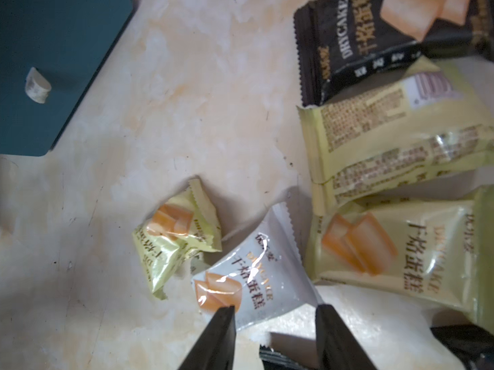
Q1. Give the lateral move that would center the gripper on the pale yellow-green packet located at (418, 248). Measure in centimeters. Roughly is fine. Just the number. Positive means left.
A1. -6

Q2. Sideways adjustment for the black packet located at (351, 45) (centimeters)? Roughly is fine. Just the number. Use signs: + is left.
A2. -4

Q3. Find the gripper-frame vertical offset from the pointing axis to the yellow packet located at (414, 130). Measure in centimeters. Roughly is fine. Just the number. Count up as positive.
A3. 7

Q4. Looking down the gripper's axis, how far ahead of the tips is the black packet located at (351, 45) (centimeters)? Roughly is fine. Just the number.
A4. 6

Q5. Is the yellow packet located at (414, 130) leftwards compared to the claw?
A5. no

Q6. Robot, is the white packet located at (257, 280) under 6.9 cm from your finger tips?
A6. yes

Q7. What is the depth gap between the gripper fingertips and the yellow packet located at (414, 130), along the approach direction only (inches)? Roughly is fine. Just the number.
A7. 1

